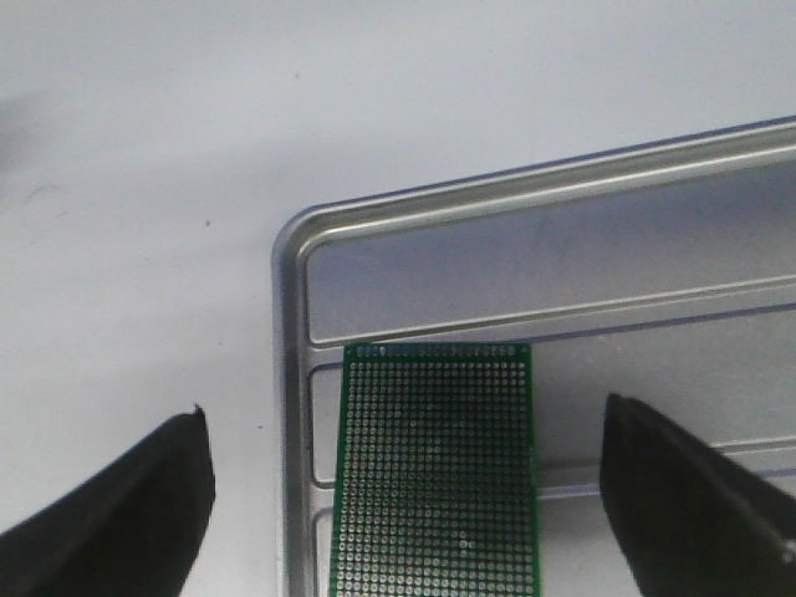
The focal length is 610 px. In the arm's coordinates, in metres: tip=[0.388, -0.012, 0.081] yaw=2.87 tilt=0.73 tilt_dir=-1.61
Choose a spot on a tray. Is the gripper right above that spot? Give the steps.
Tray: pixel (642, 261)
Spot straight below the gripper: (461, 472)
Error right in the picture ≈ 0.059 m
Error up in the picture ≈ 0.062 m
Picture right, in the arm's axes = (cos(yaw), sin(yaw)) = (cos(2.87), sin(2.87)) = (-0.963, 0.268)
Picture up, in the arm's axes = (-sin(yaw), cos(yaw)) = (-0.268, -0.963)
Move = error right · picture right + error up · picture up = 0.059 · (-0.963, 0.268) + 0.062 · (-0.268, -0.963) = (-0.073, -0.044) m
Target = tip + move = (0.388, -0.012) + (-0.073, -0.044) = (0.315, -0.056) m
Length of the move = √((-0.073)² + (-0.044)²) = 0.085 m
Lined up (within 0.02 m)? 0.085 ≥ 0.02, so no
